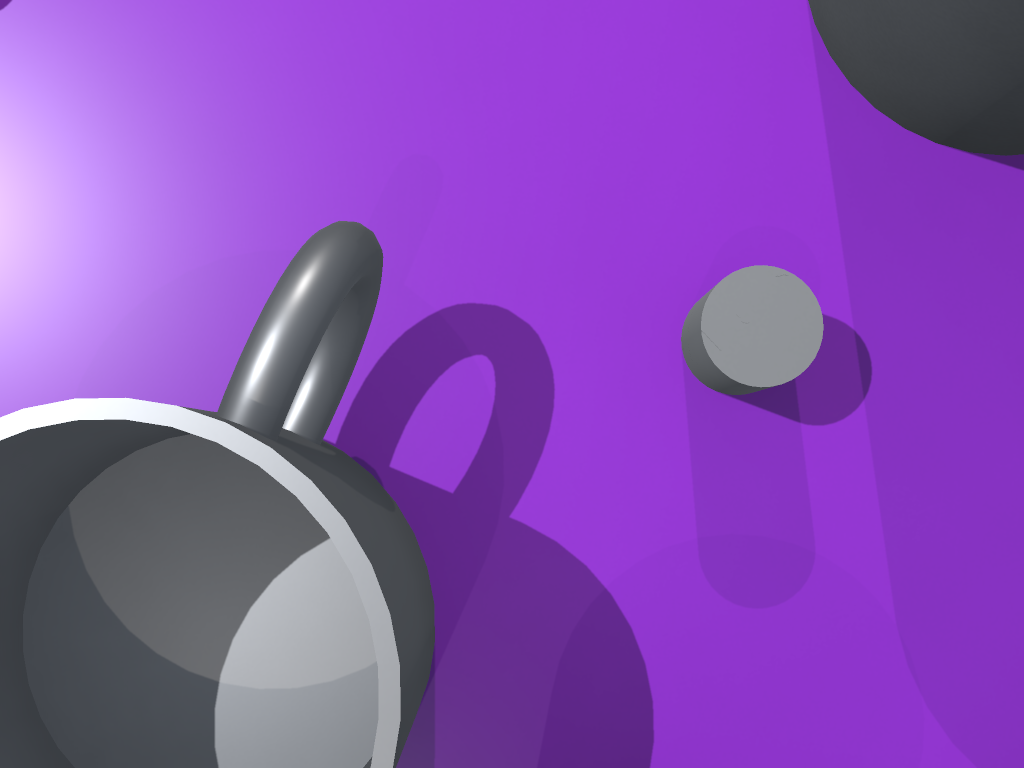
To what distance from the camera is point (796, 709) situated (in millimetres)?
259

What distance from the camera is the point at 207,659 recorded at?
0.256 m

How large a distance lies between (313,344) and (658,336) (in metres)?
0.089

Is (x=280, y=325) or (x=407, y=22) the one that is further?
(x=407, y=22)

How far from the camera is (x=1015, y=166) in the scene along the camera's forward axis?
265 millimetres

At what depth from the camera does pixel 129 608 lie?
0.842ft

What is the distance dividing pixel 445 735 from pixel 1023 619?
0.377 ft

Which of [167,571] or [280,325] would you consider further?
[167,571]

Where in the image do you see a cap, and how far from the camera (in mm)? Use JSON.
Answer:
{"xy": [752, 331], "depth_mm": 235}

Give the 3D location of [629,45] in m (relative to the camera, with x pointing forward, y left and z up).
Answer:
(0.267, -0.023, 0.068)

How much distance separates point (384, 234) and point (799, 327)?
0.084m

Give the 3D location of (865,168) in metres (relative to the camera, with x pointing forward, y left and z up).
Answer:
(0.265, -0.070, 0.043)

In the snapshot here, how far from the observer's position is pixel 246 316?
0.264 meters

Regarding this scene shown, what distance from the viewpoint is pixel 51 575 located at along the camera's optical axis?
0.257m

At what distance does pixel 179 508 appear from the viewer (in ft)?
0.845

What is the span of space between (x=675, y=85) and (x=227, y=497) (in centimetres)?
12.0

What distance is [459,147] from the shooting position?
0.266m
